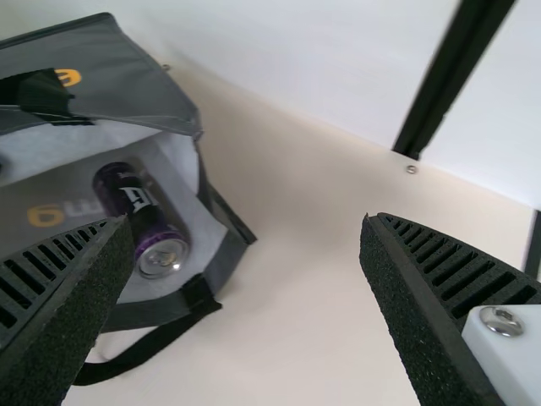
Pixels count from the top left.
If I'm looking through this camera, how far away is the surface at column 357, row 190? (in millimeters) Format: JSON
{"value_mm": 445}
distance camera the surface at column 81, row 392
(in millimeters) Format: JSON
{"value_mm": 338}
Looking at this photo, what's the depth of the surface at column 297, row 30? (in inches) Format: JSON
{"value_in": 15.9}
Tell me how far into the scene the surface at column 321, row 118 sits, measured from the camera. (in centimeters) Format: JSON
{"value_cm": 49.9}
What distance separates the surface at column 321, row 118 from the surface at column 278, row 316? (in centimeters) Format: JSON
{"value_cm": 29.2}
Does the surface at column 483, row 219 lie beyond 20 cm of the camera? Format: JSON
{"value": true}
